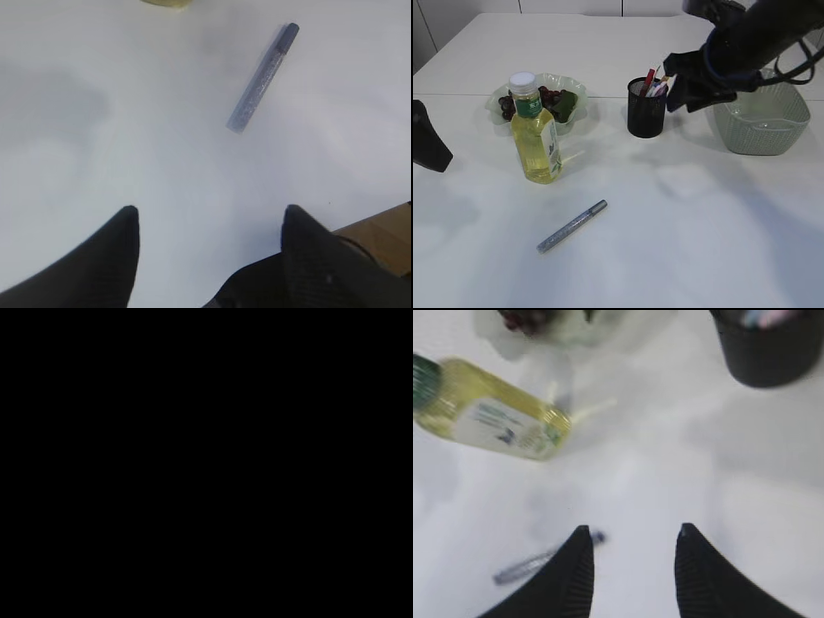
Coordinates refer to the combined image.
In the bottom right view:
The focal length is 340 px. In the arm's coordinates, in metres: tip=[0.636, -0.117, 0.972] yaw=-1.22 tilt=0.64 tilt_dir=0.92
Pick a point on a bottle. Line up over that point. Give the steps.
Bottle: at (489, 414)
Going straight down, the gripper lands at: (707, 512)
Gap right in the picture ~ -0.157 m
Gap up in the picture ~ 0.080 m
Picture right, in the arm's axes = (cos(yaw), sin(yaw)) = (cos(-1.22), sin(-1.22)) = (0.344, -0.939)
Picture up, in the arm's axes = (-sin(yaw), cos(yaw)) = (0.939, 0.344)
Move = gap right * picture right + gap up * picture up = -0.157 * (0.344, -0.939) + 0.080 * (0.939, 0.344) = (0.021, 0.175) m
Target = tip + move = (0.636, -0.117) + (0.021, 0.175) = (0.657, 0.058) m
Length of the move = sqrt(0.021**2 + 0.175**2) = 0.176 m
Lined up before moving (within 0.02 m)? 0.176 >= 0.02, so no
